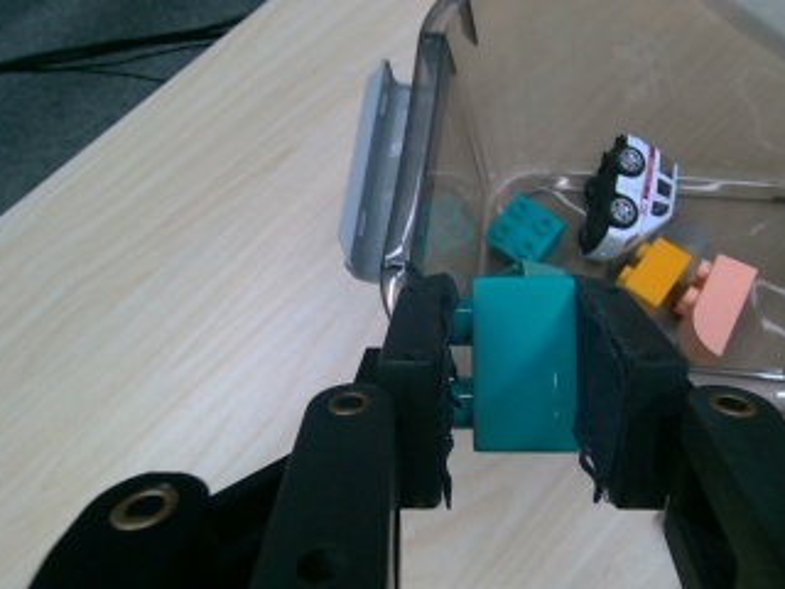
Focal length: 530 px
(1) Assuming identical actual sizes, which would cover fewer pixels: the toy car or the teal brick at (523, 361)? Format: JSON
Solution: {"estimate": "the toy car"}
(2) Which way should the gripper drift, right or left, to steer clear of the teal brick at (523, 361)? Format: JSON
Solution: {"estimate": "left"}
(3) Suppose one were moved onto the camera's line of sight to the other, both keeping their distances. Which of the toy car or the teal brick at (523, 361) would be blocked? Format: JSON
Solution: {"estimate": "the toy car"}
